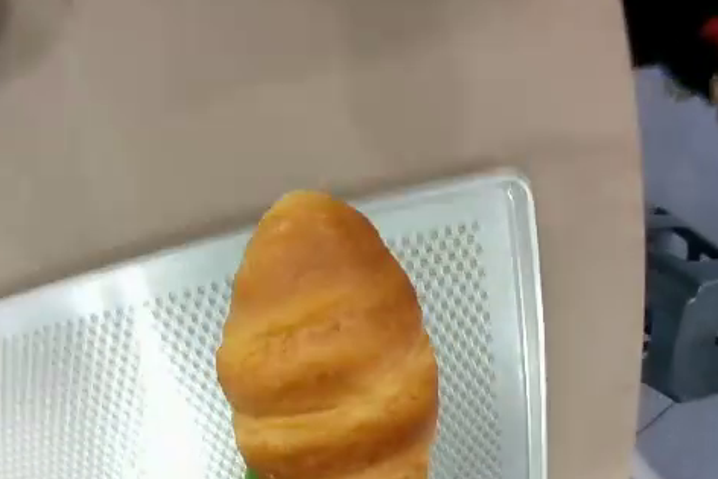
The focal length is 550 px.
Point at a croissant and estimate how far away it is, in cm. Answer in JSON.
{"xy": [326, 362], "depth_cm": 10.2}
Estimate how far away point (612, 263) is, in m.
0.316
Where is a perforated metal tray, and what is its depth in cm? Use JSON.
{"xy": [69, 403], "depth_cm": 31.2}
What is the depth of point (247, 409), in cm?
11.1
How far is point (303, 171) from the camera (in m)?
0.278
